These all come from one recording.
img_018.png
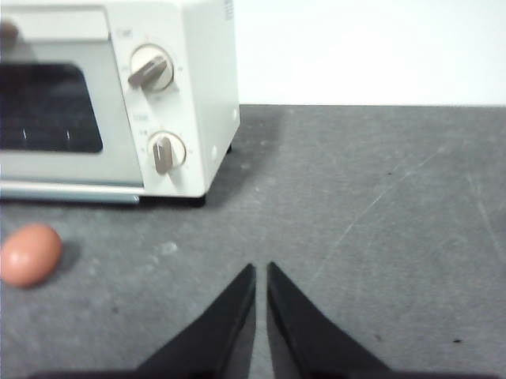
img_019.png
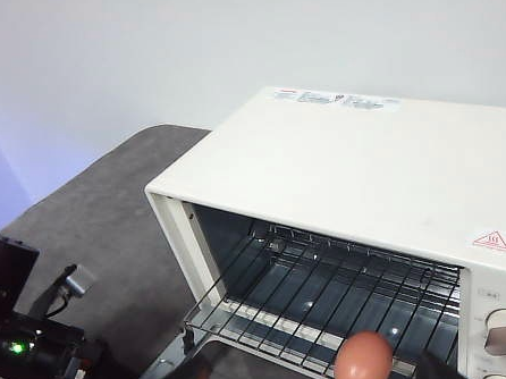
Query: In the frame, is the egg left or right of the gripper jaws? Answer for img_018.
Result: Left.
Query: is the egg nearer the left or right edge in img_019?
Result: Right.
